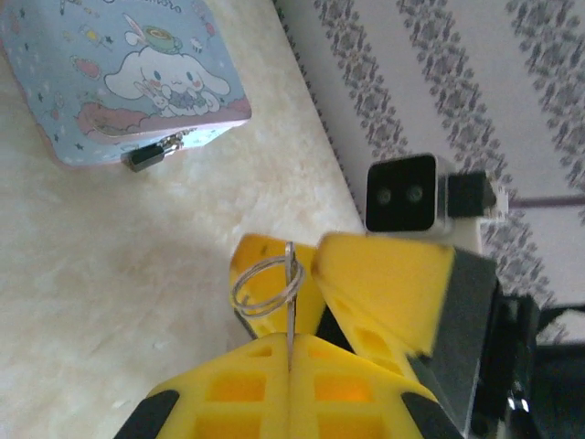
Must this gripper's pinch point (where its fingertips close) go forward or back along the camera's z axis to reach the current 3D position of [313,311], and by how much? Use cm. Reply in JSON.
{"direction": "forward", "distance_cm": 7.1}

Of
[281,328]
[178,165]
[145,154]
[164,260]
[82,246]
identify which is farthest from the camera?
[178,165]

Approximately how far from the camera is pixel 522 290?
0.605m

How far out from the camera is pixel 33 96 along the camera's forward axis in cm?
26.6

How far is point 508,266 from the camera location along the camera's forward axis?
1.989 feet

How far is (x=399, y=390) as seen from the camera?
0.210 feet

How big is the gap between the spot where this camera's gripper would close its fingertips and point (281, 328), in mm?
55

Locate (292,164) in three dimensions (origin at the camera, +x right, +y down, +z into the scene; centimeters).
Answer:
(1.0, -8.7, 53.7)

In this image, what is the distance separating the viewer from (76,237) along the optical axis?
10.97 inches

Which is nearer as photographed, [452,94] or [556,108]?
[556,108]

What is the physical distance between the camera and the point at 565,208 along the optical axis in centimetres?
54.2

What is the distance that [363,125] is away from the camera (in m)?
0.680

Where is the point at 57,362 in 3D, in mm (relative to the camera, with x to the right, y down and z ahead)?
(-159, 97, 247)

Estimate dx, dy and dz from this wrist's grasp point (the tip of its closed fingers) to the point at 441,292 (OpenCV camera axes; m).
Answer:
(0.042, -0.015, 0.005)

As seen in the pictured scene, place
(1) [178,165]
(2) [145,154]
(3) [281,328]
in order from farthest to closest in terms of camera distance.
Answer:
1. (1) [178,165]
2. (2) [145,154]
3. (3) [281,328]

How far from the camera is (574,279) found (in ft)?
1.838

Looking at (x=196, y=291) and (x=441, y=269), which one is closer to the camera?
(x=441, y=269)

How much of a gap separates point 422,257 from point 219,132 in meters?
0.311

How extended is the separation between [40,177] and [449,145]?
1.909 ft

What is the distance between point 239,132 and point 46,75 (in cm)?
24.0

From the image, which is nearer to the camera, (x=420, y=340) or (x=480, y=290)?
(x=420, y=340)

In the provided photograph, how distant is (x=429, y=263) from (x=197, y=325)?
282mm

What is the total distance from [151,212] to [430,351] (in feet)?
0.968

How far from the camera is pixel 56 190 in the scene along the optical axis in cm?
27.6

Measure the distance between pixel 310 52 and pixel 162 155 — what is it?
1.612ft

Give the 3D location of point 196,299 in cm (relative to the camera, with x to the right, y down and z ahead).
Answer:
(-8.7, 7.4, 34.7)

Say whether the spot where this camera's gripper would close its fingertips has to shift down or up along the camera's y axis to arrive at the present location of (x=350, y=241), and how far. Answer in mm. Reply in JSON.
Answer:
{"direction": "up", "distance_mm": 29}
